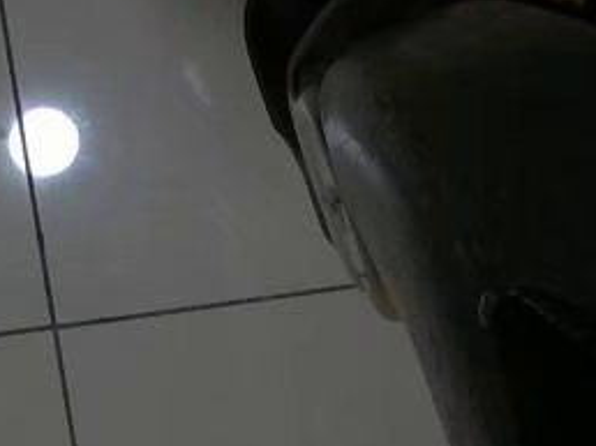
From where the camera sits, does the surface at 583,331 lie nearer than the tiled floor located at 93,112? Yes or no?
yes
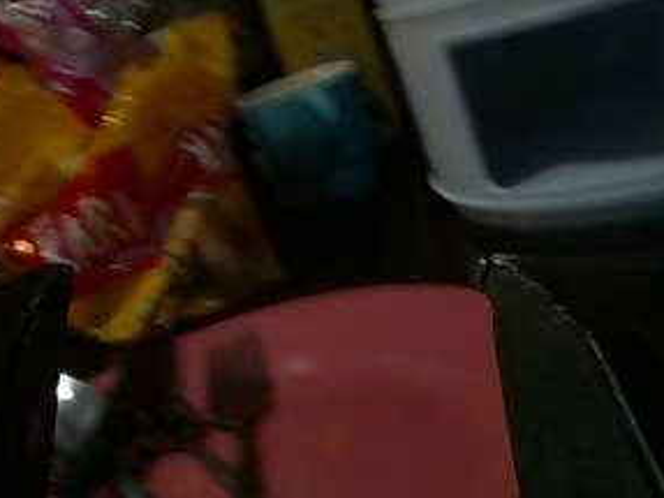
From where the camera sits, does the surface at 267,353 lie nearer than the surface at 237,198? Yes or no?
yes
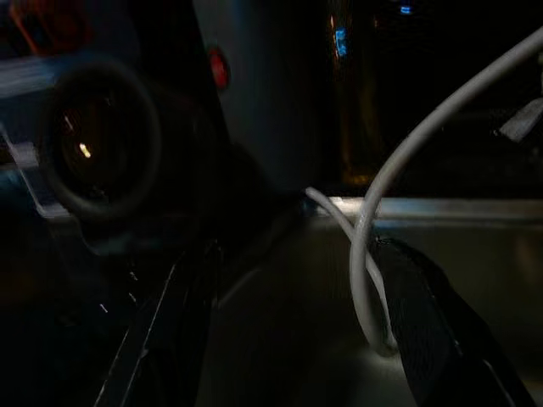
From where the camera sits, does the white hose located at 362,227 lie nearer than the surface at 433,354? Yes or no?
no
